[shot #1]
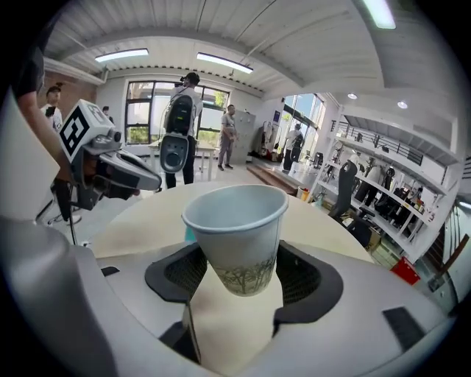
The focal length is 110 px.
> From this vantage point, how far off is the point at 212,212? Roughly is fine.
Approximately 0.1 metres.
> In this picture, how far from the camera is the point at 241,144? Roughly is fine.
Approximately 3.7 metres.
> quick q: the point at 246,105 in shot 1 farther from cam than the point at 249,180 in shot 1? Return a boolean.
True
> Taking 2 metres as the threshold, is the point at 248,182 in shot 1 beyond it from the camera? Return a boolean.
True
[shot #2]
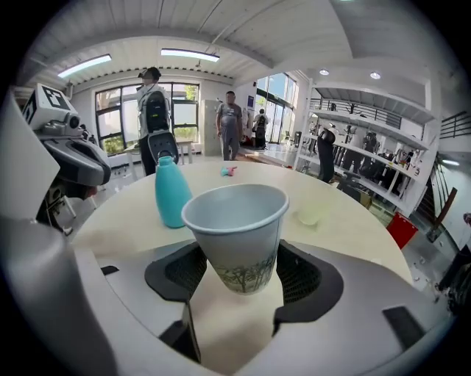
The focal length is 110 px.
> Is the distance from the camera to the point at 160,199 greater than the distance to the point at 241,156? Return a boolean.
False
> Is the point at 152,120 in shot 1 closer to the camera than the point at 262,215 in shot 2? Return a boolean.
False
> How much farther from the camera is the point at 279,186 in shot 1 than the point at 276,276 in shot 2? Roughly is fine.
2.5 metres.
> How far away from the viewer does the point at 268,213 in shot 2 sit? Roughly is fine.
Approximately 0.1 metres.
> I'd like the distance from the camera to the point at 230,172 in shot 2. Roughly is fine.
Approximately 0.5 metres.
